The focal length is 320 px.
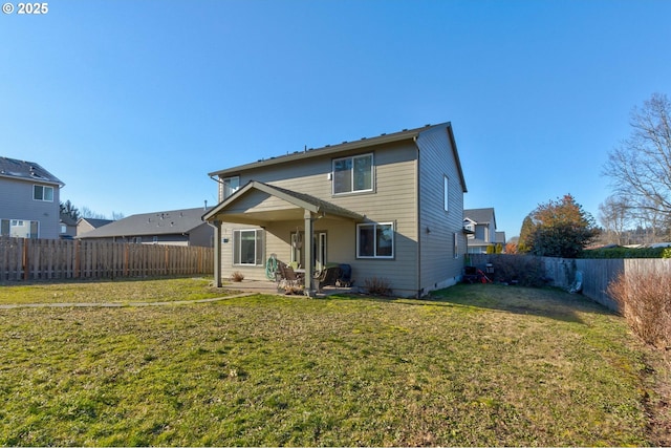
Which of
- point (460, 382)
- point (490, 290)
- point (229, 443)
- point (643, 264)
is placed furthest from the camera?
point (490, 290)

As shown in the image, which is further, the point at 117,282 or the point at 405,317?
the point at 117,282

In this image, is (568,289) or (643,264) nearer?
(643,264)

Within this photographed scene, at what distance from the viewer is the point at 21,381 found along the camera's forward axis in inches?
133

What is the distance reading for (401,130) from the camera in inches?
472

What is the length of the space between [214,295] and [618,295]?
10791 mm

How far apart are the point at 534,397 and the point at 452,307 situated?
556cm

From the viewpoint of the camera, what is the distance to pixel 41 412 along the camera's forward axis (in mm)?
2803

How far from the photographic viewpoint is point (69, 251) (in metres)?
14.4

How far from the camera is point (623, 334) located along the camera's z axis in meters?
6.29

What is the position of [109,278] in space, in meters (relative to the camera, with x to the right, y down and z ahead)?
(-10.79, 2.60, 15.05)

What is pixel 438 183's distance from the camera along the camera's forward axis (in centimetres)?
1329

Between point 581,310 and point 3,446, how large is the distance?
11740 mm

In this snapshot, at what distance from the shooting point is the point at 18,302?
802 centimetres

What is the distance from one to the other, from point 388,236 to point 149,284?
984 centimetres

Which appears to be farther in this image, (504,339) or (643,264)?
(643,264)

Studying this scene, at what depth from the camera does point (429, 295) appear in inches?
444

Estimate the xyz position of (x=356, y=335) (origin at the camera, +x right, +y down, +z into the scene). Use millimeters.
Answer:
(385, 1991, 5645)

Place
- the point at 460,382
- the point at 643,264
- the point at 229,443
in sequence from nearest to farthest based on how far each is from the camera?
1. the point at 229,443
2. the point at 460,382
3. the point at 643,264

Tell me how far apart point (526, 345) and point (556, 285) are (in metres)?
12.6

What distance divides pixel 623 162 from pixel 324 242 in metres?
22.4

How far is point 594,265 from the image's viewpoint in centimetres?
1169

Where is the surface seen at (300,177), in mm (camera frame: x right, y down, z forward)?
(-1486, -1952, 13336)
